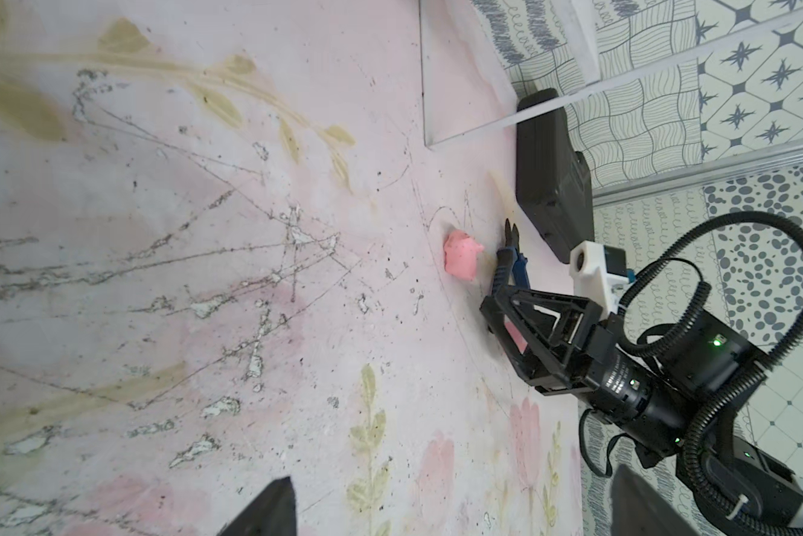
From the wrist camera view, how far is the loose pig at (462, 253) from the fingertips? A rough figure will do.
I'd put it at 30 cm.
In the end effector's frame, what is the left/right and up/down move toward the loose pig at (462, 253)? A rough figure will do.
Move 1 cm right and 7 cm down.
